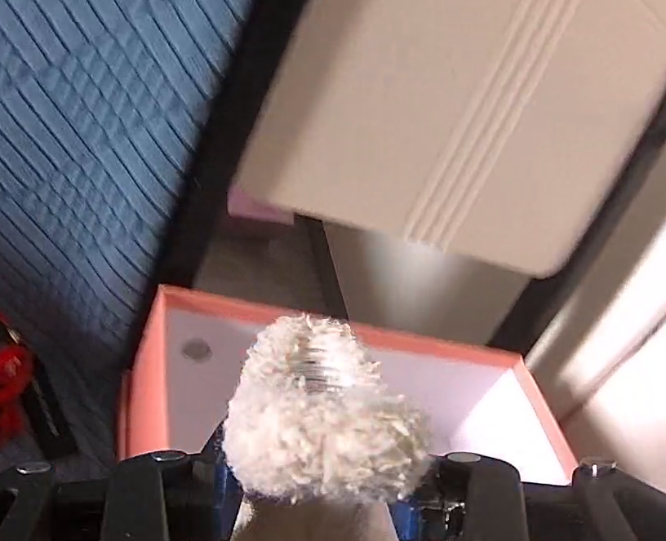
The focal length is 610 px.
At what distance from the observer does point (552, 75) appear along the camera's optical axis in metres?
0.39

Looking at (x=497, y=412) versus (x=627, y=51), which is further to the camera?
(x=497, y=412)

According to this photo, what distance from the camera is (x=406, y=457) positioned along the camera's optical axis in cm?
9.6

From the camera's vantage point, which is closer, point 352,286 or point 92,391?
point 92,391

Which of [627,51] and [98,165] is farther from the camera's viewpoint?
[627,51]

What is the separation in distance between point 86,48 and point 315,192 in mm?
172

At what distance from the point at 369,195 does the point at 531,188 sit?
0.13 meters

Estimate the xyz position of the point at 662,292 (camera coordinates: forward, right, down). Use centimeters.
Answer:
(53.1, 32.0, 2.0)

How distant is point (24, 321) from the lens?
378mm

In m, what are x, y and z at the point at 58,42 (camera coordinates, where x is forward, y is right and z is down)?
(0.295, -0.150, -0.127)

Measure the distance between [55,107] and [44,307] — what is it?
13.9cm

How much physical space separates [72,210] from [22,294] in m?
0.07

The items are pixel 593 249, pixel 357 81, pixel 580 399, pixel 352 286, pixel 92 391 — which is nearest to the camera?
pixel 357 81

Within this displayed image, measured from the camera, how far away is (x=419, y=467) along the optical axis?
0.322ft

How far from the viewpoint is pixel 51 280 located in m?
0.37

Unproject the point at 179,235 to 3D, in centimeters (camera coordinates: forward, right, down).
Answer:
(37.6, -9.7, -2.2)

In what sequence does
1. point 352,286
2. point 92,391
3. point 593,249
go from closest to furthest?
point 92,391, point 593,249, point 352,286

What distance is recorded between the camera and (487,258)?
1.558ft

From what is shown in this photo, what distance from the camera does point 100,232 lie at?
364mm

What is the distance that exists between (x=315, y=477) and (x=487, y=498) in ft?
0.09

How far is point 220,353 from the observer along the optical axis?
404mm

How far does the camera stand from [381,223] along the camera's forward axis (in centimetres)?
42.8

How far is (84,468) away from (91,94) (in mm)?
241
